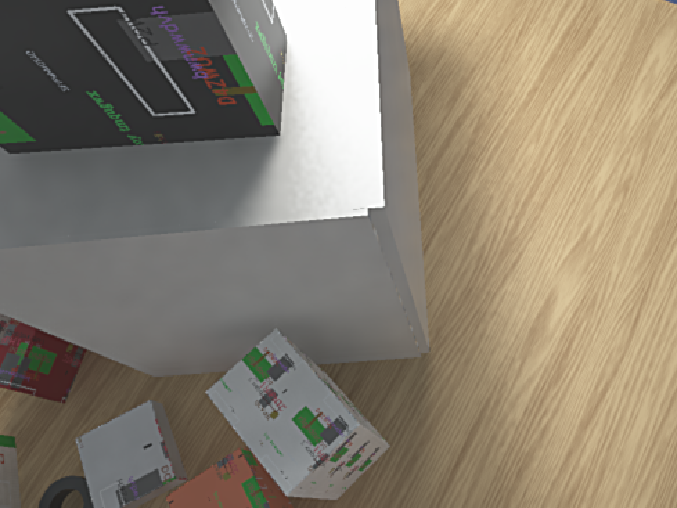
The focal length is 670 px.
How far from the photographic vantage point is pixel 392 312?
485 millimetres

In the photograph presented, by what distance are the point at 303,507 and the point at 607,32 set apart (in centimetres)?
58.3

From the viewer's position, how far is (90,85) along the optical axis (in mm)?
314

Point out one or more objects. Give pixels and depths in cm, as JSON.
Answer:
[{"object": "box", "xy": [130, 460], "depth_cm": 62.1}]

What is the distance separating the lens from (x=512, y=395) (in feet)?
1.967

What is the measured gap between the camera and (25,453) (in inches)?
26.45

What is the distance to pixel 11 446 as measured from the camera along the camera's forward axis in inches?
26.36

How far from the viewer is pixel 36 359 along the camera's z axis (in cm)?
62.9

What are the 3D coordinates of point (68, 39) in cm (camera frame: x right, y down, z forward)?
(-11.1, -8.9, 28.3)

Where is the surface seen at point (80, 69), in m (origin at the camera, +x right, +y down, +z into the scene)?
(-0.113, -0.082, 0.303)

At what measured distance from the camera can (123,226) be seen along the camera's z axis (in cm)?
35.0

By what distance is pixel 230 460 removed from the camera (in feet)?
1.825
